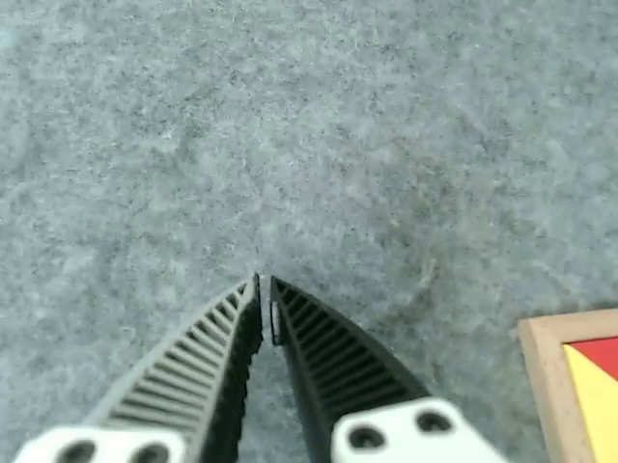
What is the distance between the camera and the spot at (423, 58)? Say it as you would aloud. -> nineteen centimetres
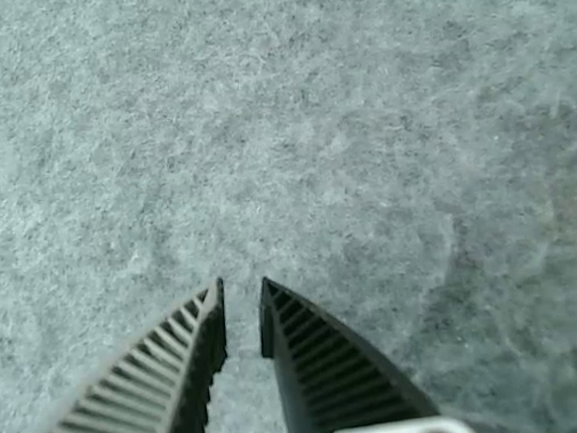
What is the distance between the camera and the spot at (166, 191)? Say it as you would aloud. -> nineteen centimetres
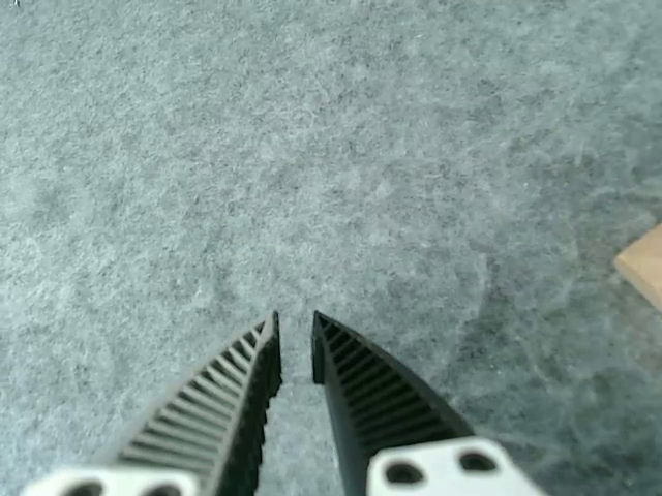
What is the distance between the camera and the spot at (388, 37)? Say it as you would aloud. -> twenty centimetres
